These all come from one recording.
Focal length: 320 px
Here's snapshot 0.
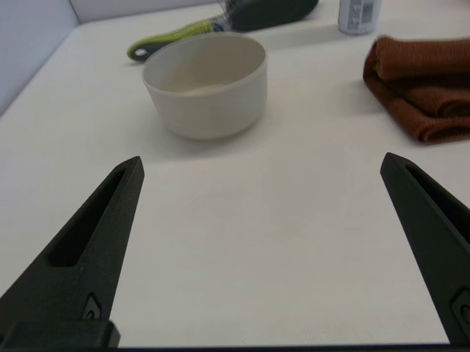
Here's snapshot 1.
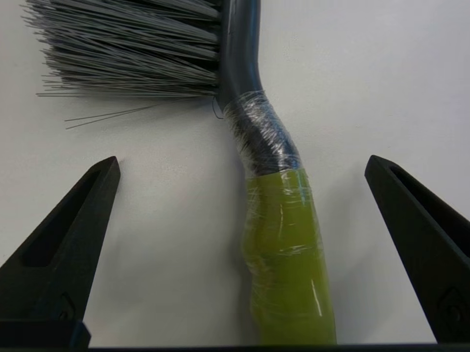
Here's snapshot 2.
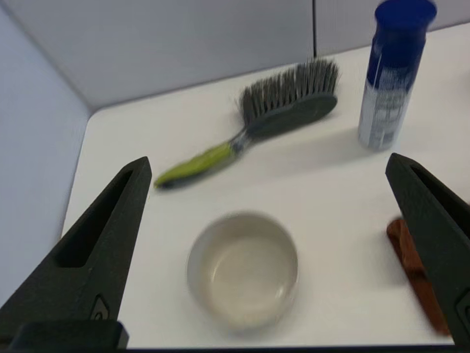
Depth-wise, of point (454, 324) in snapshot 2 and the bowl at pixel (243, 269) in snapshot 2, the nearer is point (454, 324) in snapshot 2.
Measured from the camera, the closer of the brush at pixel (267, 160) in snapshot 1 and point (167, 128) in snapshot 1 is the brush at pixel (267, 160) in snapshot 1.
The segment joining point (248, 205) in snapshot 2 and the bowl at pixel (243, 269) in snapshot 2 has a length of 85 mm.
